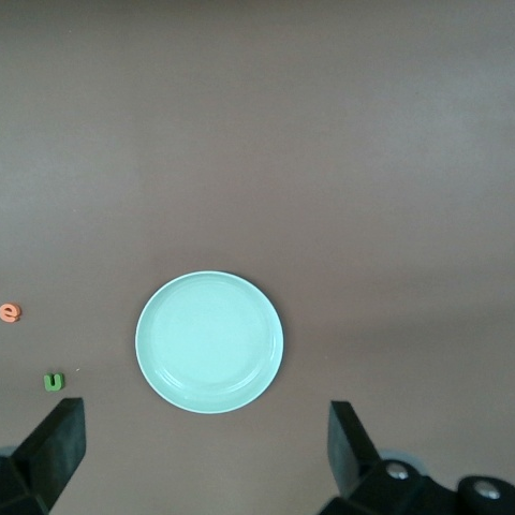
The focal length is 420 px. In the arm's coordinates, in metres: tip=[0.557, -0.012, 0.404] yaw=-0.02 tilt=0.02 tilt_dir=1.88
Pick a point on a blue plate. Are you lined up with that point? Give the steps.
Blue plate: pixel (209, 329)
Where the gripper would land: (228, 275)
Offset right in the image ≈ -0.027 m
Offset up in the image ≈ -0.078 m
Image right, in the arm's axes = (cos(yaw), sin(yaw)) = (cos(-0.02), sin(-0.02)) = (1.000, -0.020)
Image up, in the arm's axes = (-sin(yaw), cos(yaw)) = (0.020, 1.000)
Move = offset right × image right + offset up × image up = -0.027 × (1.000, -0.020) + (-0.078) × (0.020, 1.000) = (-0.029, -0.077) m
New position = tip + move = (0.557, -0.012) + (-0.029, -0.077) = (0.528, -0.089) m
Length of the move = √((-0.029)² + (-0.077)²) = 0.082 m
Lined up (within 0.02 m)? 0.082 ≥ 0.02, so no
